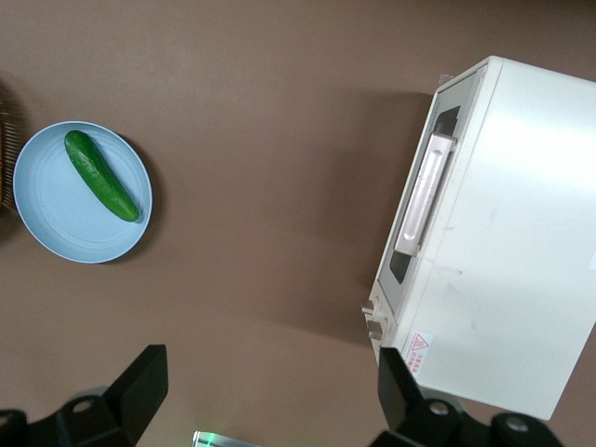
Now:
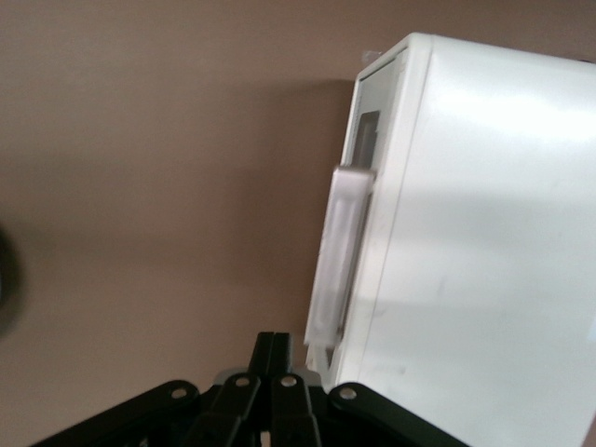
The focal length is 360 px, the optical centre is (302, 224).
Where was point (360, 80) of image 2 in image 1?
[439, 92]
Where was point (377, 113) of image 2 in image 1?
[457, 108]
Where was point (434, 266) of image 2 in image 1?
[489, 201]
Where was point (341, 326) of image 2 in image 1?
[419, 240]
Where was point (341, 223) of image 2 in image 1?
[431, 168]
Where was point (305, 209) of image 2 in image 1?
[382, 184]
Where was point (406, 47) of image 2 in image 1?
[486, 63]
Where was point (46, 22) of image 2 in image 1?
[226, 34]
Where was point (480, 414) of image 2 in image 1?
[509, 315]
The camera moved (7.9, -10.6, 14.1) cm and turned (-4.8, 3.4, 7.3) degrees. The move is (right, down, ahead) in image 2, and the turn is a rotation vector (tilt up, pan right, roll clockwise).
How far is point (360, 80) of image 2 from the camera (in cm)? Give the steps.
In image 1: (439, 92)
Lens distortion: small
Corrected for the turn = (439, 92) rotated by (4.8, -3.4, -7.3) degrees = (400, 44)
Parallax in x = 400 - 360 = 40 px
Pixels from centre = 400 - 302 = 98 px
Depth = (focal length * move right - pixels from centre * move ahead) / parallax = (360 * 7.9 - 98 * 14.1) / 40 = (2844 - 1381.8) / 40 = 1462.2 / 40 = 36.6 cm
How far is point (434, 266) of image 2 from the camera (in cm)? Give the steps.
In image 1: (489, 201)
Lens distortion: small
Corrected for the turn = (489, 201) rotated by (4.8, -3.4, -7.3) degrees = (458, 150)
Parallax in y = 150 - 266 = -116 px
Pixels from centre = 150 - 224 = -74 px
Depth = (focal length * move down - pixels from centre * move ahead) / parallax = (360 * (-10.6) - (-74) * 14.1) / (-116) = (-3816 - (-1043.4)) / (-116) = -2772.6 / (-116) = 23.9 cm
